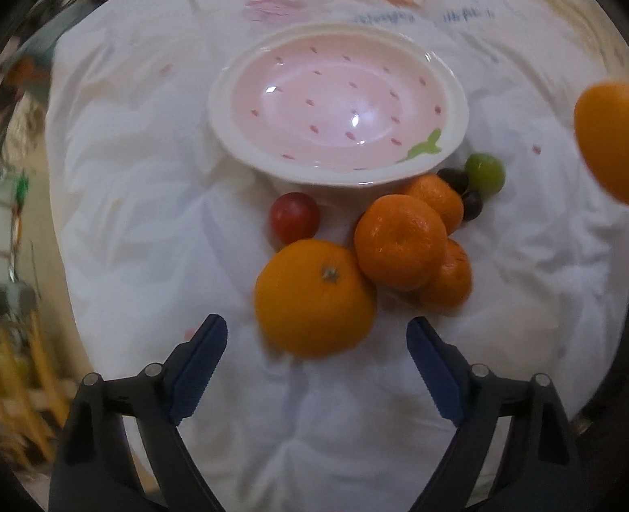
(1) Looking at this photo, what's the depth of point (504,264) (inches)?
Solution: 5.3 inches
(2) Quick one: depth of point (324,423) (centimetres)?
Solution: 12.5 centimetres
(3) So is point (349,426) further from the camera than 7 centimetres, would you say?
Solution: yes
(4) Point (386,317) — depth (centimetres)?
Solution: 13.8 centimetres
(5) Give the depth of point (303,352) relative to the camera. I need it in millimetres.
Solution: 115 millimetres
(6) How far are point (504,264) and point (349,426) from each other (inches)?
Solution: 5.7 inches
